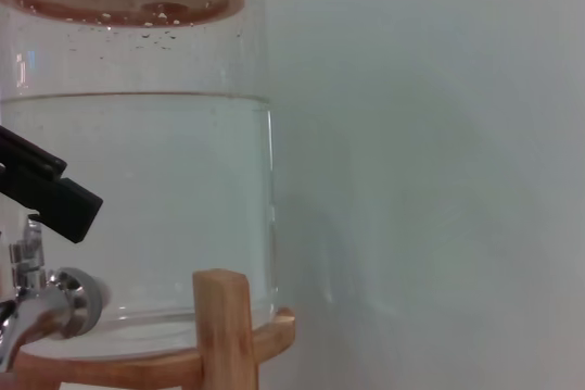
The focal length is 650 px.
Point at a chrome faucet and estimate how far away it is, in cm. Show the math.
Pixel: (61, 301)
Edges: (15, 293), (100, 293)
Apparent span = 100 − 15 = 85 px
True span ≈ 3.7 cm
Distance from the camera = focal length × true span ÷ apparent span = 650 × 3.7 ÷ 85 = 28.3 cm
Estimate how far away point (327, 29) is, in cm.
47.9
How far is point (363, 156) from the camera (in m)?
0.470
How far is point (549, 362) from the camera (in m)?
0.412
